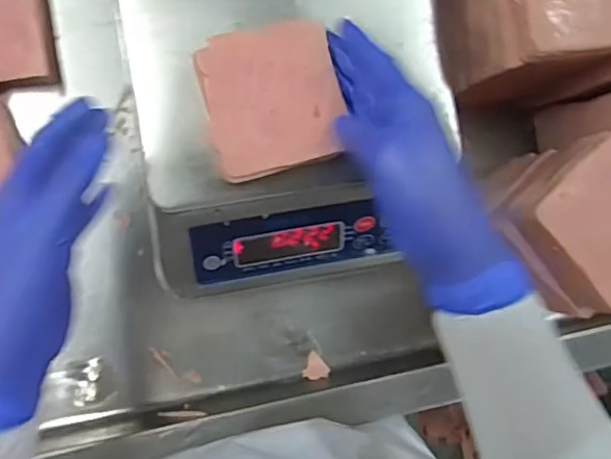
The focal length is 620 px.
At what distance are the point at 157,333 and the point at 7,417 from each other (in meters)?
0.23

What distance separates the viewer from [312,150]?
395 millimetres

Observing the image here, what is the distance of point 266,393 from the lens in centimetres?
52.9

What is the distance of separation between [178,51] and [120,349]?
270 mm

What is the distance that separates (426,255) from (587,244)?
0.12 m

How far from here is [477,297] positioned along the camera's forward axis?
339 millimetres

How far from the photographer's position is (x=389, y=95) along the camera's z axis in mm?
371

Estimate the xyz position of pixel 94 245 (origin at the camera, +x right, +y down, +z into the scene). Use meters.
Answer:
(-0.180, 0.012, 0.524)

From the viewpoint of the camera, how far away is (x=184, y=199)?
1.361 feet

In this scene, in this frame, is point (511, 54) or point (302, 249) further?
point (302, 249)

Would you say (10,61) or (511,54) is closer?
(511,54)

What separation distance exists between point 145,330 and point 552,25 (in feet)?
1.32

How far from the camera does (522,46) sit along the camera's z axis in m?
0.40

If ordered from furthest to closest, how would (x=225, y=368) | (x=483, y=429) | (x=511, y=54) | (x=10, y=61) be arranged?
(x=225, y=368)
(x=10, y=61)
(x=511, y=54)
(x=483, y=429)

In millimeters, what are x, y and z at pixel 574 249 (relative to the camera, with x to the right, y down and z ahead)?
(171, 12, 394)

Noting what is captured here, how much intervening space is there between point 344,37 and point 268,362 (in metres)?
0.29

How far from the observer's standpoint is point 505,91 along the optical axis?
1.844 feet

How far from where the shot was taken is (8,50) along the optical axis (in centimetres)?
48.6

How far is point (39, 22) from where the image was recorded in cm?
49.2

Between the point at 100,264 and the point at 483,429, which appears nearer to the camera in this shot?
the point at 483,429

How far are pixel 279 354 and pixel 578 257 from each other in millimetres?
264

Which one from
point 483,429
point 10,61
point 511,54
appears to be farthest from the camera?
point 10,61

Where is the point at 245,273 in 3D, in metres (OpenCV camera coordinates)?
(-0.048, 0.034, 0.493)
